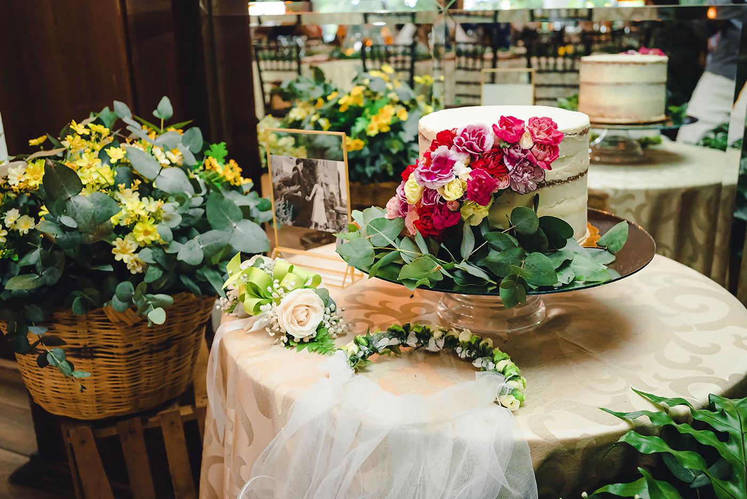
| the framed black and white photograph grip opening | 12.0 cm |
| the white frosted cake at [556, 179] width estimate | 18.6 cm |
| shallower of the wicker basket at [119, 360] and the white frosted cake at [556, 179] | the white frosted cake |
| length estimate for the flower crown garland at [438, 343] | 18.6 cm |
